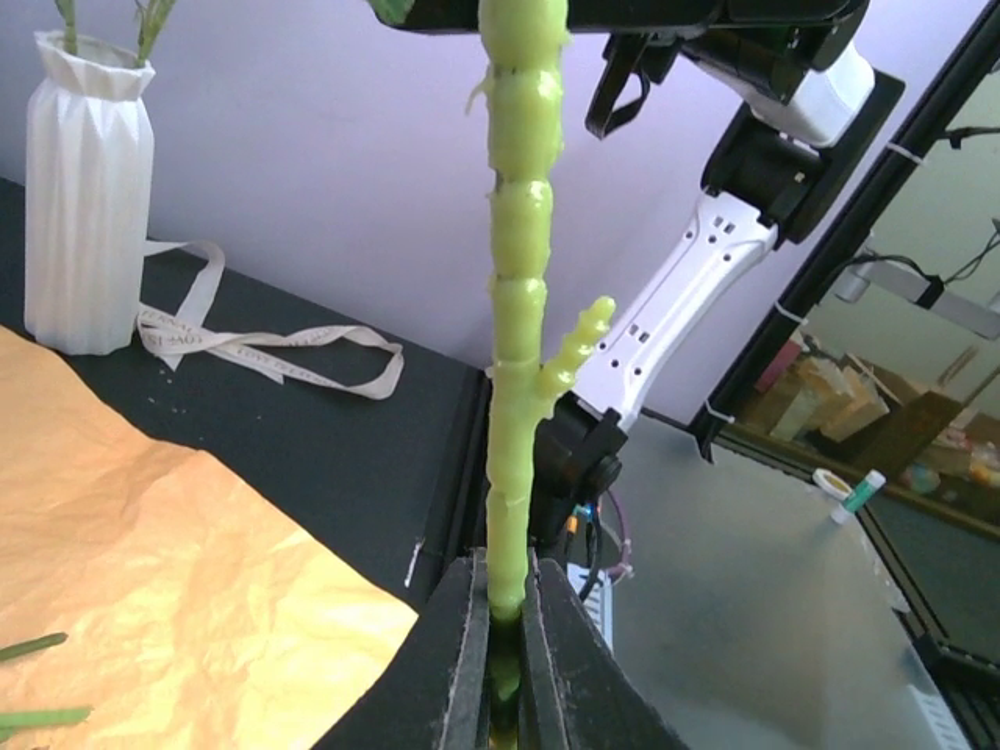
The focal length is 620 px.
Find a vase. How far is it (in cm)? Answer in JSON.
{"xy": [88, 180], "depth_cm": 43.6}
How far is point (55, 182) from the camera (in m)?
0.434
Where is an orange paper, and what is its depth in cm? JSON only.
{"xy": [221, 628], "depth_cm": 37.4}
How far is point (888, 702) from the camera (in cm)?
57.0
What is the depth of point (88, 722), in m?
0.314
